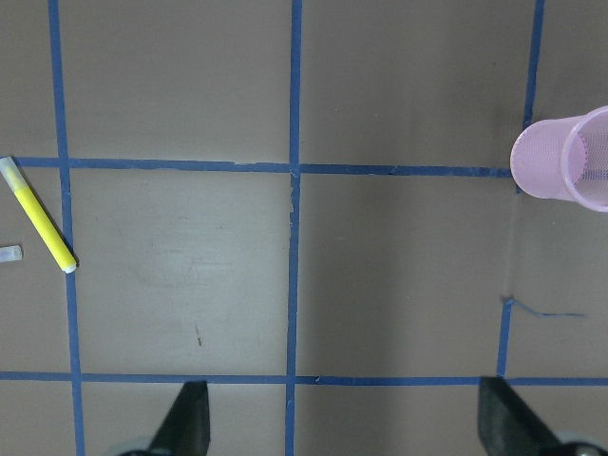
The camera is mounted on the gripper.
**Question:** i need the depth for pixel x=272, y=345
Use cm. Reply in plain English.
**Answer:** The camera is 49.7 cm from pixel x=272, y=345.

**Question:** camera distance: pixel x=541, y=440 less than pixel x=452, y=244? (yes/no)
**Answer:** yes

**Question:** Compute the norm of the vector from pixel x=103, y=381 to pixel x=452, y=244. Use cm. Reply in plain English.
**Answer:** That's roughly 42.2 cm.

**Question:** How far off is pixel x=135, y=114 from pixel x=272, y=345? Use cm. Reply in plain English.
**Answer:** Estimated: 28.8 cm.

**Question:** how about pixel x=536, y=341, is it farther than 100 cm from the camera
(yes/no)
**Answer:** no

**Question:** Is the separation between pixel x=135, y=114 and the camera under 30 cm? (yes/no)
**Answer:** no

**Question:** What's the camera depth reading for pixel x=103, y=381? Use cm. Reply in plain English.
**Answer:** Somewhere near 49.9 cm.

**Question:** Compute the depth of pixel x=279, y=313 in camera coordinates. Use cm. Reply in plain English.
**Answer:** 49.1 cm from the camera.

